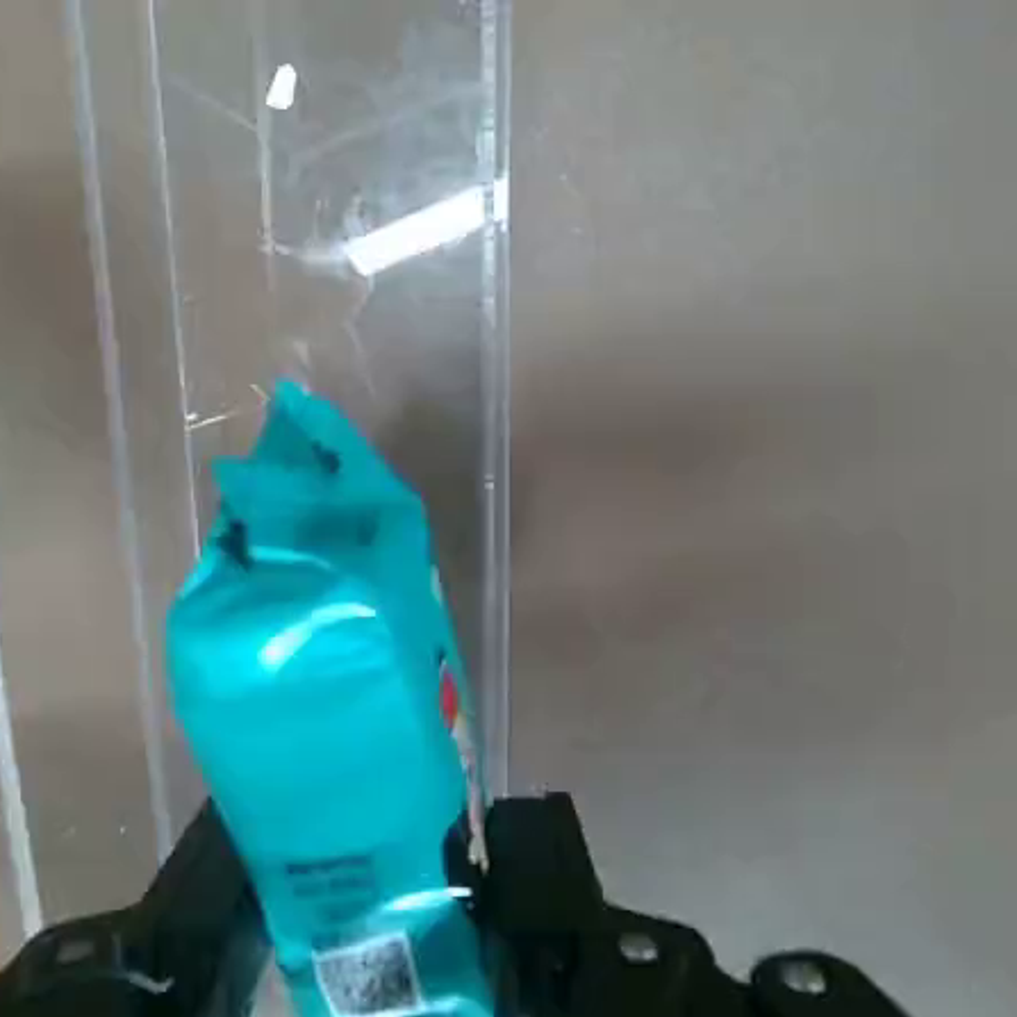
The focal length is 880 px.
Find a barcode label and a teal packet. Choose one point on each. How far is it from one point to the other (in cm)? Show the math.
Barcode label: at (365, 979), depth ≈ 11.2 cm
Teal packet: at (319, 692), depth ≈ 9.9 cm
Offset across the image ≈ 3.9 cm
Depth offset = 11.2 − 9.9 = 1.3 cm
Total distance = √(offset across the image² + depth offset²) = √(3.9² + 1.3²) = 4.1 cm
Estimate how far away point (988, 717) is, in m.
0.19
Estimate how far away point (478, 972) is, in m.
0.11
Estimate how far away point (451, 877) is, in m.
0.11
